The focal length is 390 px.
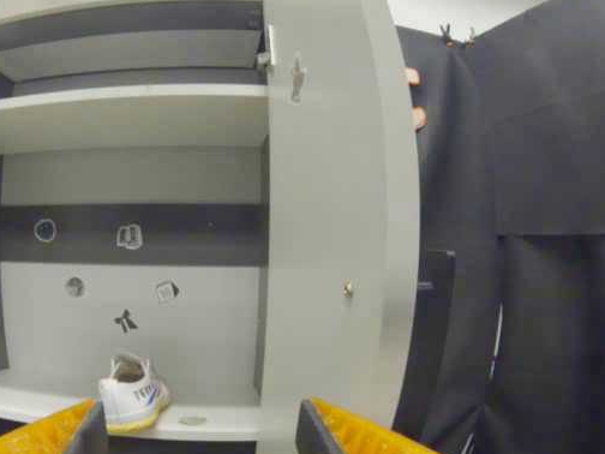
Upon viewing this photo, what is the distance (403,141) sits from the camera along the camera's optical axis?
15.7 centimetres

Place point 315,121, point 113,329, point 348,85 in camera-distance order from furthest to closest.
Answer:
point 113,329, point 315,121, point 348,85

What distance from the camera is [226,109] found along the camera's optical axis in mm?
458

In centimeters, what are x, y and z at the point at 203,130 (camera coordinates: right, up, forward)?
(-14.1, 16.7, 54.6)

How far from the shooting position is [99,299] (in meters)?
0.61

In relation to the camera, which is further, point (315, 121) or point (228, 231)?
point (228, 231)

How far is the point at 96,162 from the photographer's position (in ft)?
2.05

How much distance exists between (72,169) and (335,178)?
1.967ft

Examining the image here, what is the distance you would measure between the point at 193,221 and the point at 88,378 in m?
0.40

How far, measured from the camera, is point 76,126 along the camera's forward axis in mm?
464

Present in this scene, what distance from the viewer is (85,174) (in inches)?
24.36

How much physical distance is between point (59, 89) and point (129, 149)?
8.23 inches

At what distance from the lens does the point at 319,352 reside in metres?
0.22

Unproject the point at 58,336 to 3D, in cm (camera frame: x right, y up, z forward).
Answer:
(-45.0, -23.4, 58.4)

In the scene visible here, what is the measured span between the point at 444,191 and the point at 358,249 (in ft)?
3.21

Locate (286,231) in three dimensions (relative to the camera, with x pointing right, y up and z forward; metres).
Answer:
(-0.014, -0.004, 0.331)

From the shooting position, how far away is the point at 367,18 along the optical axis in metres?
0.16

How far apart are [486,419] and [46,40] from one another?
1570 mm

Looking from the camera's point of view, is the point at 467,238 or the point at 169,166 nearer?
the point at 169,166

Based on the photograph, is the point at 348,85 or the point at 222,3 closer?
the point at 348,85

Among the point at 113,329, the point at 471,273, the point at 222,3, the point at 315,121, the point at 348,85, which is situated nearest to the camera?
the point at 348,85

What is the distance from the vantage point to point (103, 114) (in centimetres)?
42.9

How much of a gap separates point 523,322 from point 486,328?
135 millimetres
